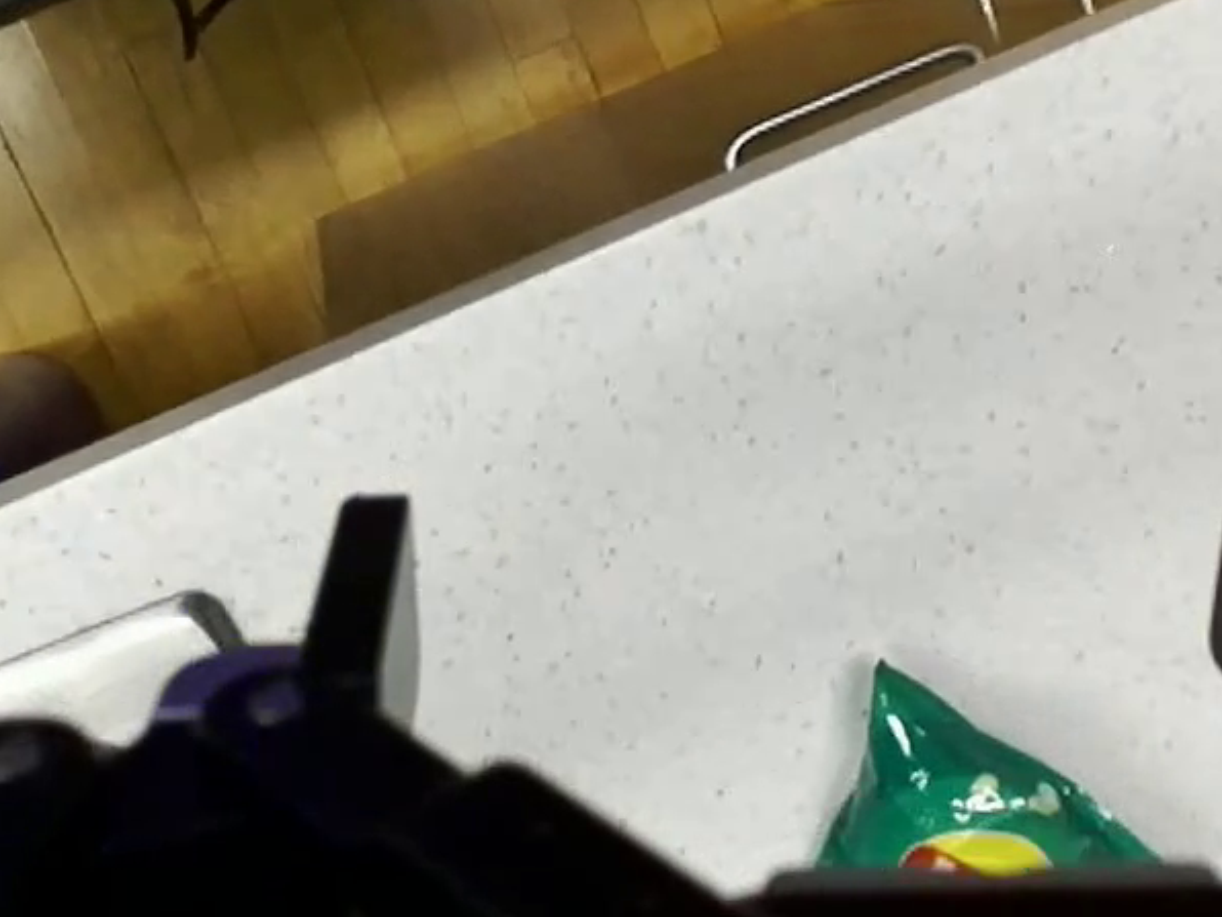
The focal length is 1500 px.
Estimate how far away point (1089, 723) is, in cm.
47.5
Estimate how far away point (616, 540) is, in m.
0.44
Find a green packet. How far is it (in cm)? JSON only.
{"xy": [962, 805], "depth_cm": 41.5}
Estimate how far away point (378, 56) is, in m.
1.20
